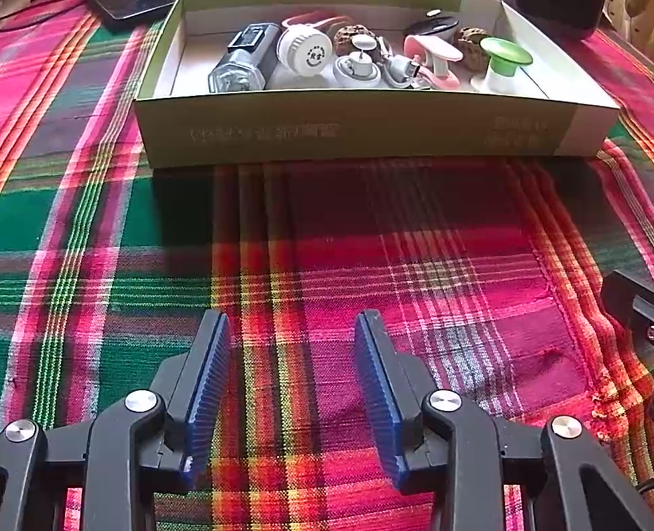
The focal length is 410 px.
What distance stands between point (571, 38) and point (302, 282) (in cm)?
37.4

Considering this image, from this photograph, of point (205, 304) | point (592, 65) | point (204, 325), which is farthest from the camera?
point (592, 65)

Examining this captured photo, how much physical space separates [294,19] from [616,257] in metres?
0.228

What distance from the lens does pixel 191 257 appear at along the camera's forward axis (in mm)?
143

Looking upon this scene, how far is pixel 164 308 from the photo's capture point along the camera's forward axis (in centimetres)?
13.1

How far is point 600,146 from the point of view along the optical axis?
0.191 m

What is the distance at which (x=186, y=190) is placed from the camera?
0.161 m

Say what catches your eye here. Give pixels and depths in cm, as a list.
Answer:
- shallow green-and-white cardboard box [359, 129]: 16.3 cm
- black flashlight [242, 58]: 18.4 cm
- white round cap [306, 48]: 19.7 cm
- green-topped white spool [504, 62]: 20.0 cm
- pink clip [437, 58]: 20.6 cm

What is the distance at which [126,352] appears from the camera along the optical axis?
12.0 cm

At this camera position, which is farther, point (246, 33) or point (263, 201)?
point (246, 33)

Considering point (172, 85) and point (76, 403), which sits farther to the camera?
point (172, 85)

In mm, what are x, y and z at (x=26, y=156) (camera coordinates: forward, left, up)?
(168, 156, 53)

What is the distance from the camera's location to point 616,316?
0.136 metres

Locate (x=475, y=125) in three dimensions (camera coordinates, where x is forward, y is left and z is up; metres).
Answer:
(0.168, -0.067, 0.061)

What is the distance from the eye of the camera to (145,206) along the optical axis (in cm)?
15.5

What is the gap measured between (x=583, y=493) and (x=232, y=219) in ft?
0.465

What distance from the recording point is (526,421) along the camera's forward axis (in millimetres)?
116

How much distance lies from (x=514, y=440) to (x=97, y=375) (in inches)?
4.63
